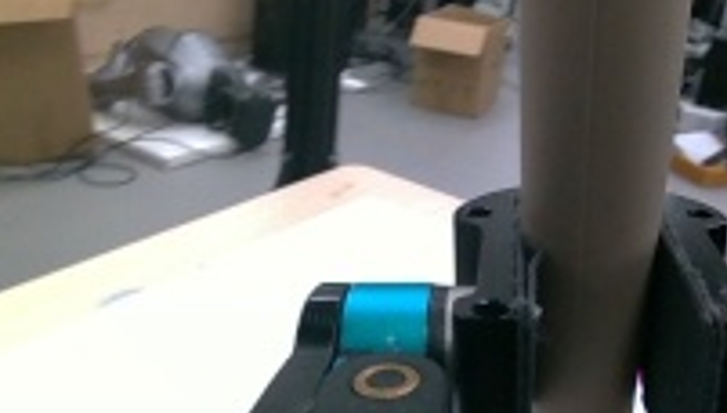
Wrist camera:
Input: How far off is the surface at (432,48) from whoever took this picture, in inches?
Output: It's 125.2 in away.
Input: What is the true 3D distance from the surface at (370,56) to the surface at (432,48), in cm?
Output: The distance is about 69.2 cm.
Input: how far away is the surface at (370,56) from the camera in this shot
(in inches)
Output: Approximately 150.6 in.
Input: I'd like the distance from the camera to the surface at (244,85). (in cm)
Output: It's roughly 266.7 cm from the lens.
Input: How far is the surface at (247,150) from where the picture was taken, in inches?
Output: Depth: 103.3 in.
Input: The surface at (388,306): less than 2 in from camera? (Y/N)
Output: N
